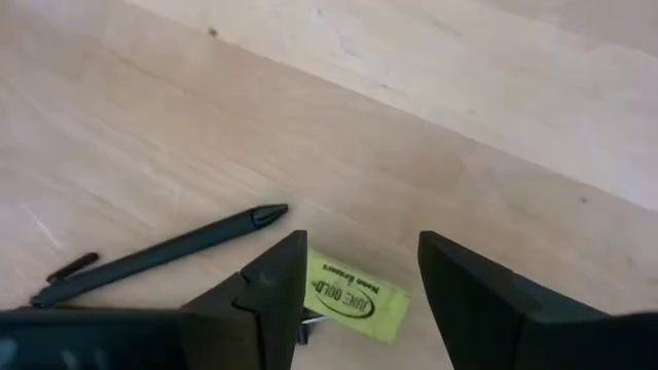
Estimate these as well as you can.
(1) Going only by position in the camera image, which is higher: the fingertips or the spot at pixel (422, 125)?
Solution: the spot at pixel (422, 125)
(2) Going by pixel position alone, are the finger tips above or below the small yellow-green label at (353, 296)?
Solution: above
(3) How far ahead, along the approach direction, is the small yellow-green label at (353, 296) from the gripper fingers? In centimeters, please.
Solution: 0.6 cm
